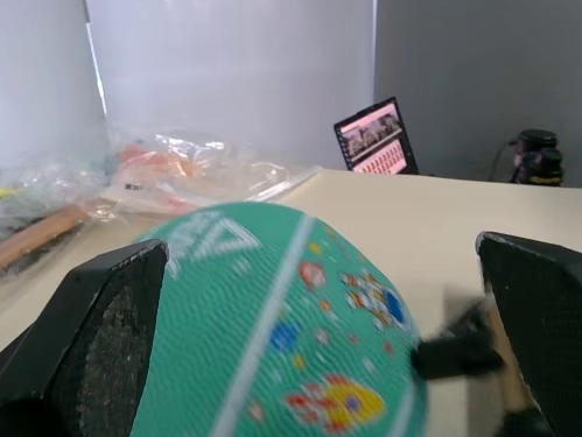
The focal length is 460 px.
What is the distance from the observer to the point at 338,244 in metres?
0.214

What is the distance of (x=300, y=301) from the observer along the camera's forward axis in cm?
17.3

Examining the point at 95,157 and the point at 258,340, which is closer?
the point at 258,340

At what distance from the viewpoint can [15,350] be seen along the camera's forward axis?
6.1 centimetres

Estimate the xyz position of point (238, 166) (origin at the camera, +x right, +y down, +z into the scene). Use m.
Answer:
(-0.075, -0.075, 0.646)

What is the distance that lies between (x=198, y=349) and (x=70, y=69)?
2.584 ft

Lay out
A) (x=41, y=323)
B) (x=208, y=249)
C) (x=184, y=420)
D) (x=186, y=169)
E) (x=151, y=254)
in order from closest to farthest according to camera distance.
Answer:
(x=41, y=323)
(x=151, y=254)
(x=184, y=420)
(x=208, y=249)
(x=186, y=169)

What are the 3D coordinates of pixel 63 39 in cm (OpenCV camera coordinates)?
(-39.4, -31.1, 76.4)

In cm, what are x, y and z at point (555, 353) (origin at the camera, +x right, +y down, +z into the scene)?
(4.4, 2.3, 7.7)

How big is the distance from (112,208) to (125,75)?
48.4 centimetres

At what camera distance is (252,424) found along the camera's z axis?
145 millimetres

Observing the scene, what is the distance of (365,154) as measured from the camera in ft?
3.152

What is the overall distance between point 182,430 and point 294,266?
0.236ft

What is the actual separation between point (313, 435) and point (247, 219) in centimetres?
9.5

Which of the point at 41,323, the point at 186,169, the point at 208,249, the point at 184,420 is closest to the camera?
the point at 41,323

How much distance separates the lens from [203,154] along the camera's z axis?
2.111 feet

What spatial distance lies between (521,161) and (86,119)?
31.88 inches

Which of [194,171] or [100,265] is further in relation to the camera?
[194,171]

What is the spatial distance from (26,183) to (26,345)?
1.980 ft

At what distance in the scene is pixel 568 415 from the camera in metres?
0.074

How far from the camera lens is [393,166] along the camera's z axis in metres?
1.049

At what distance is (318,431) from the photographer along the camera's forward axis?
0.149m

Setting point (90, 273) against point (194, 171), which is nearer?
point (90, 273)
